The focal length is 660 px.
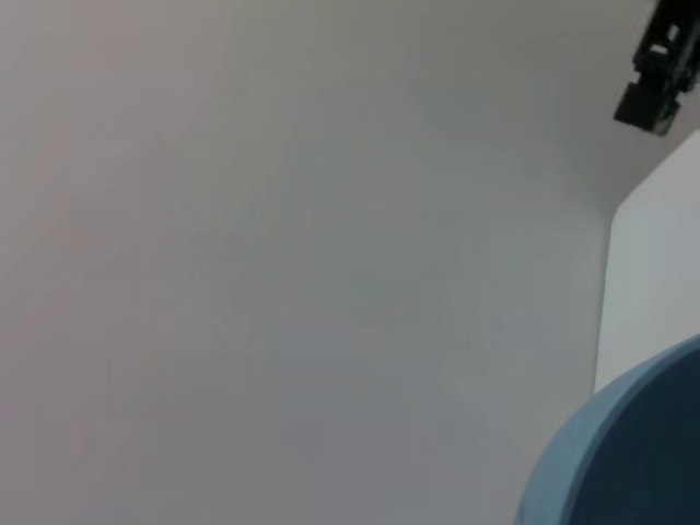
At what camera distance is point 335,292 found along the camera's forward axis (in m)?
0.528

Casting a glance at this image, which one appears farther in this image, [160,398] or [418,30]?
[418,30]

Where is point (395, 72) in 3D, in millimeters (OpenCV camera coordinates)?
(50, -185, 641)

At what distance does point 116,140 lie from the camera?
1.771ft

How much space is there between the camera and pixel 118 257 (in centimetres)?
51.1

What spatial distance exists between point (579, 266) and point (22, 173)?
0.478 metres

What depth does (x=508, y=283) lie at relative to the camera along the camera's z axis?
0.585 metres

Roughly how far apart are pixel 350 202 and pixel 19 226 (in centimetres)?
25.8

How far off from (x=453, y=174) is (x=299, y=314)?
0.701 feet

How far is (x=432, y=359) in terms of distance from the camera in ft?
1.744

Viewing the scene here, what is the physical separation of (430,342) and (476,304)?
0.061m

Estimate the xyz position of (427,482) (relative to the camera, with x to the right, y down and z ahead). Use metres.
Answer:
(0.061, 0.157, 0.484)

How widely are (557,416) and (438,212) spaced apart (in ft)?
0.652

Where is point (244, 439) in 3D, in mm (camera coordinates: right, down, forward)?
(-70, 124, 476)

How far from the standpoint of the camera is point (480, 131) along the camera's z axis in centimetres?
63.8

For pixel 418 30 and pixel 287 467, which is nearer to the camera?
pixel 287 467

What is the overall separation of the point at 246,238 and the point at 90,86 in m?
0.187

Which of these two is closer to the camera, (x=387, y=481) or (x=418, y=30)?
(x=387, y=481)

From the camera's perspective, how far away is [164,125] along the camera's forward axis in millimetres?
554

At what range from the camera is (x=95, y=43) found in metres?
0.589

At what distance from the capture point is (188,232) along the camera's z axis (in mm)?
520
